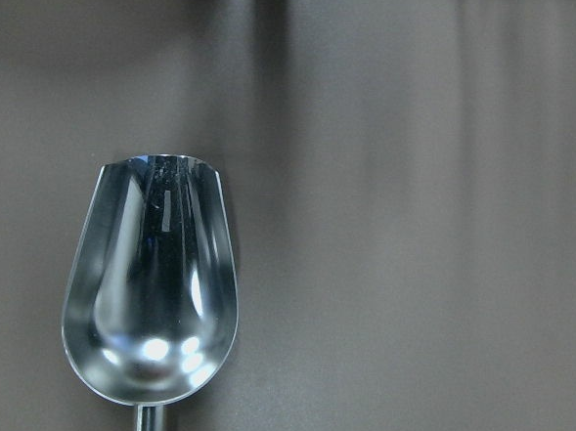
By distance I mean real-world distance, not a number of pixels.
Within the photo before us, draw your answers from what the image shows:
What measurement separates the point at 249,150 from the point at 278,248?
0.219 feet

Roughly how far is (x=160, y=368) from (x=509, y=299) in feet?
0.765

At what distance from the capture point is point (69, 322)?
0.831 ft

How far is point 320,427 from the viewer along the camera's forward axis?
11.78 inches

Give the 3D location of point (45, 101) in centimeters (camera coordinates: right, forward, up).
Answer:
(-15.3, 28.7, 7.2)

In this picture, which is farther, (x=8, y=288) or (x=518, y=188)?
(x=518, y=188)

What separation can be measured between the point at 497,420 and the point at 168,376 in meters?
0.224

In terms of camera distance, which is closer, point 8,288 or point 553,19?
point 8,288

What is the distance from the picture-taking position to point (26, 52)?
0.287 meters

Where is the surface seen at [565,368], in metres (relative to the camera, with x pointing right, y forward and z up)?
(0.194, 0.312, -0.107)

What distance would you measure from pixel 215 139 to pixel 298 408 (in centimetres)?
18.5

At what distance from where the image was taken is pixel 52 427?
28.6cm

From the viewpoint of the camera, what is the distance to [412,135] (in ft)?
0.998

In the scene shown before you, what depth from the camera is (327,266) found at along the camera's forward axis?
0.300m

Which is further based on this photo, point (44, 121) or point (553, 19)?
point (553, 19)

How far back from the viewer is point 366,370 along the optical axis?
0.302 m

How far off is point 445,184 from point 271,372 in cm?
17.2

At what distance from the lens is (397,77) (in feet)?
0.996

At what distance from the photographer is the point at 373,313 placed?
0.302m

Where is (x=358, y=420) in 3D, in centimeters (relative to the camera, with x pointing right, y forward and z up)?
(4.7, 30.1, -13.8)

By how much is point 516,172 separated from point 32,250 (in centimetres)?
32.3
